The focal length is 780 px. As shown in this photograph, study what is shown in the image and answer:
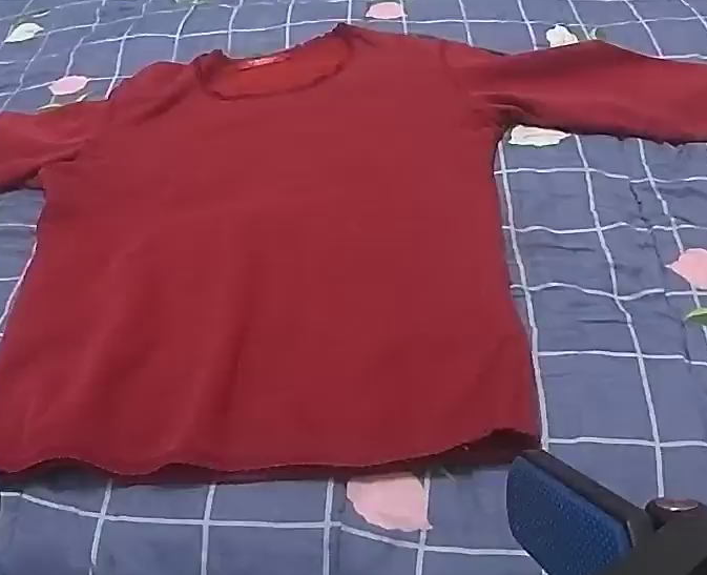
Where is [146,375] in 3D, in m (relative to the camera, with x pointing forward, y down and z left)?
(0.523, 0.061, 0.141)

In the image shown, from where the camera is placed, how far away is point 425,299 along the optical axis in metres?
0.547

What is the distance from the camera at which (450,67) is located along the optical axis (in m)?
0.748

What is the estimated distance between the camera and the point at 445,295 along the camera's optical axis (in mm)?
547

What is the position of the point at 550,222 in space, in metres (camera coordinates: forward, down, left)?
(0.599, -0.050, -0.155)

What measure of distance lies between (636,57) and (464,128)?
0.213 m

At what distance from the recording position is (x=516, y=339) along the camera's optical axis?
0.504 metres

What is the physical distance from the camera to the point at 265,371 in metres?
0.517

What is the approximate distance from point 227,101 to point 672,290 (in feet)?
1.527

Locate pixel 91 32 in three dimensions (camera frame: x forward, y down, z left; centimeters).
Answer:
(93.5, -33.1, 33.2)

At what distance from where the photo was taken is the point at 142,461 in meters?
0.472

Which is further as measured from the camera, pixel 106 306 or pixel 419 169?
pixel 419 169

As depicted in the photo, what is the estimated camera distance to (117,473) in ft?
1.530

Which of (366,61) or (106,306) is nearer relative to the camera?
(106,306)

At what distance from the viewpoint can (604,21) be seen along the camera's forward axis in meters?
0.807

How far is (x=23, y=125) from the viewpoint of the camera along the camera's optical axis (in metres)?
0.771

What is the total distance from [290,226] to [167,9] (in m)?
0.486

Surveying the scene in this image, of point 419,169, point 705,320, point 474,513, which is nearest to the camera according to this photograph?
point 474,513

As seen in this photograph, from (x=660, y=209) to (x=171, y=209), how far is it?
404 millimetres

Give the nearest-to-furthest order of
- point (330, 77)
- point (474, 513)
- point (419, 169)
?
point (474, 513) → point (419, 169) → point (330, 77)

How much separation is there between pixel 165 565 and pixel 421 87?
496 mm

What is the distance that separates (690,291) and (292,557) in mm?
331
